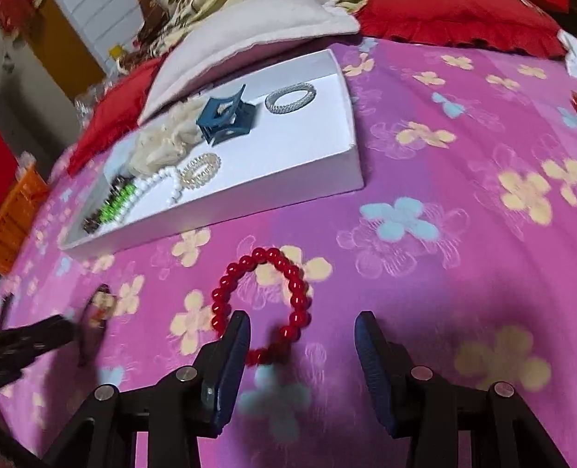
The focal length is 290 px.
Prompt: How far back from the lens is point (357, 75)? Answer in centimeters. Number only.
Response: 27.6

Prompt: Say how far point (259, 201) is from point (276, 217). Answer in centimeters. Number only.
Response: 1.5

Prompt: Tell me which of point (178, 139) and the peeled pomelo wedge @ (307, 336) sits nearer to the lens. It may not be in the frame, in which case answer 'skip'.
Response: skip

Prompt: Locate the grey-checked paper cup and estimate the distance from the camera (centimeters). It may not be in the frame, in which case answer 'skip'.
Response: skip

